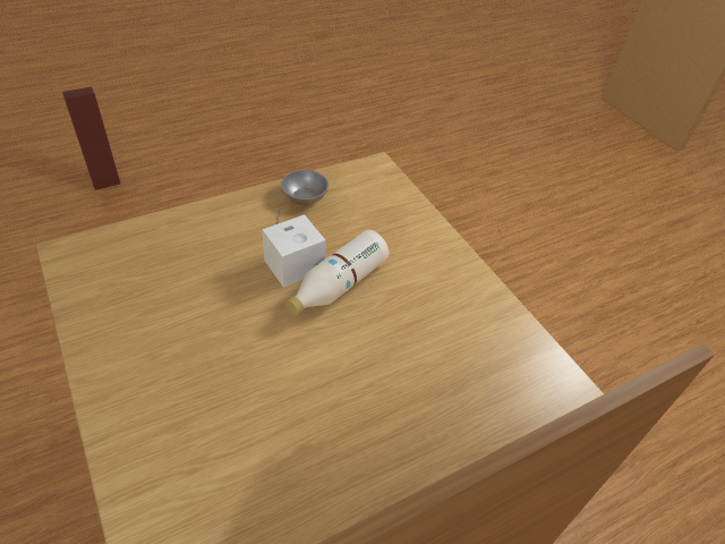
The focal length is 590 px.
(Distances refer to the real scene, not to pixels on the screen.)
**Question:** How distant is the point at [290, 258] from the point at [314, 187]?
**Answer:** 274 mm

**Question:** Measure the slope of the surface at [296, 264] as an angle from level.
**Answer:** 90°

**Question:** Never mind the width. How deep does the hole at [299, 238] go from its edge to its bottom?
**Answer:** 5 mm

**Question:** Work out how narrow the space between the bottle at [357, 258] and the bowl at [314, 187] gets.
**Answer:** 138 mm

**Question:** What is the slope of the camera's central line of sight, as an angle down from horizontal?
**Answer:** 47°

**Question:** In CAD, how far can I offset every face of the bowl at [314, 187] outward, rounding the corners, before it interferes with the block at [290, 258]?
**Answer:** 94 mm

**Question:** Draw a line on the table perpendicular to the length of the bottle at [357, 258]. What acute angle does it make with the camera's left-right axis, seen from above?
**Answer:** 38°

